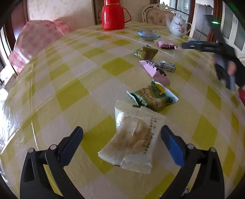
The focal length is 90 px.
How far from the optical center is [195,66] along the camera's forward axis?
21.6 centimetres

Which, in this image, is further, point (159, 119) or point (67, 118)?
point (67, 118)

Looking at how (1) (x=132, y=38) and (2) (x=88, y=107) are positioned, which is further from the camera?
(1) (x=132, y=38)

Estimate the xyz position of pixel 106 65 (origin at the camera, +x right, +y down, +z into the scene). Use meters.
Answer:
(-0.035, -0.080, 0.199)

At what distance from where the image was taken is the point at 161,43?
0.846 ft

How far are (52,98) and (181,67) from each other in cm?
30.4

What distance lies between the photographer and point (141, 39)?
0.314 metres

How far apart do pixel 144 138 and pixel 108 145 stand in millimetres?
38

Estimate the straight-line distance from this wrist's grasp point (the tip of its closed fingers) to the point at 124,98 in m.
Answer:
0.041

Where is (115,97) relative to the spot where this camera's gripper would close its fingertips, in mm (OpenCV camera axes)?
(-10, -39, 14)

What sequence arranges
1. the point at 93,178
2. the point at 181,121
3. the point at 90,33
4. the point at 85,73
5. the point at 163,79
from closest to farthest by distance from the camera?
the point at 93,178 < the point at 181,121 < the point at 163,79 < the point at 85,73 < the point at 90,33

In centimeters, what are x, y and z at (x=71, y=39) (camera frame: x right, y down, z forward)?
(-27.6, -33.4, 38.1)

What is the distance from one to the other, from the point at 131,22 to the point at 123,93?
0.849 metres

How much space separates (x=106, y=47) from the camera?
26.1 cm

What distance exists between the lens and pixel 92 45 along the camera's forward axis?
0.915 ft

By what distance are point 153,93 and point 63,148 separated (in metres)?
0.124

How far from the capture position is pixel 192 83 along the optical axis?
0.548 feet

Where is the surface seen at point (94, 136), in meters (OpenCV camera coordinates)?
(-0.035, 0.045, 0.110)

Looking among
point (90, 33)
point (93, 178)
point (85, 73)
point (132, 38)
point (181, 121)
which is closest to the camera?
point (93, 178)

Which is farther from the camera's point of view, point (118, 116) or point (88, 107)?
point (88, 107)

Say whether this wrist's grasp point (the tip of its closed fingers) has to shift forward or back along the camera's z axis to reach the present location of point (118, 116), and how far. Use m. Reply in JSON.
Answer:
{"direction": "back", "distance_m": 0.027}

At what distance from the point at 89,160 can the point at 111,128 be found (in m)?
0.050

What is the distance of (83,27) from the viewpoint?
80.3 centimetres

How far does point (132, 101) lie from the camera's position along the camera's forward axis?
0.464 feet

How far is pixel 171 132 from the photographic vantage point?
8.9 centimetres

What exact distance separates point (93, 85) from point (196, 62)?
0.338 metres

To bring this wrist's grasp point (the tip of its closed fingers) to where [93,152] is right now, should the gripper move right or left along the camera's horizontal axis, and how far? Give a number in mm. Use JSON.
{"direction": "left", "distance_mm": 34}
